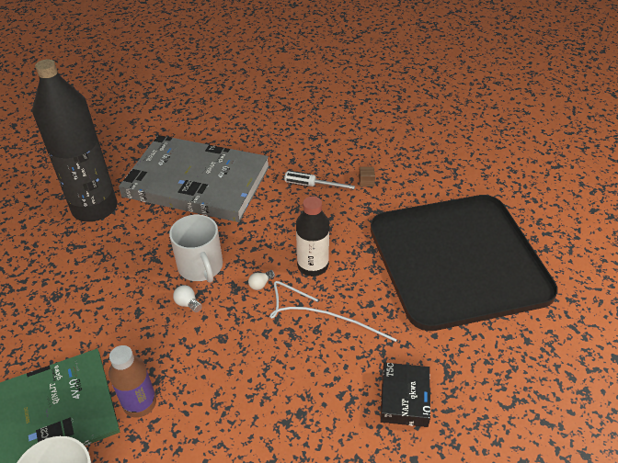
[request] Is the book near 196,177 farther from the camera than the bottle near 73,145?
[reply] Yep.
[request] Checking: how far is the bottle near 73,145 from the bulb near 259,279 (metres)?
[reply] 0.389
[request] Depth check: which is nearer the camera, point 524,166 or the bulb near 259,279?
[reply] bulb near 259,279
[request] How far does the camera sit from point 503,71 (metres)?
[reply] 1.554
